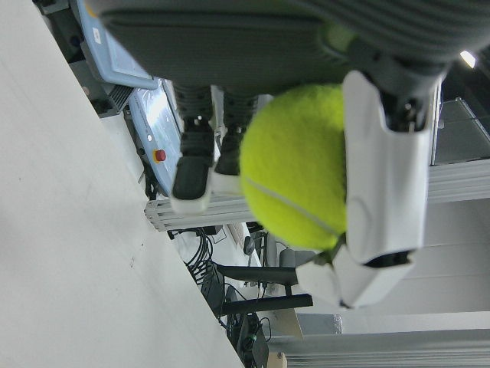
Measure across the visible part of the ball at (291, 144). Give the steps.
Real span: about 5.1 cm
Edge pixels: (290, 89), (294, 246)
Apparent span = sqrt((294 - 290)^2 + (246 - 89)^2) = 157 px
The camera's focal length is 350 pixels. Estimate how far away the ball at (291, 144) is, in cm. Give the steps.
Distance from the camera = focal length * real span / apparent span = 350 * 5.1 / 157 = 11.4 cm
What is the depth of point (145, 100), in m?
0.87
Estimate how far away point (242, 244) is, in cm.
164.9
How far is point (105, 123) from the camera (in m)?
0.76
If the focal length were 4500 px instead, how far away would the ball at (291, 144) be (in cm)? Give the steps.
Distance from the camera = focal length * real span / apparent span = 4500 * 5.1 / 157 = 146.2 cm
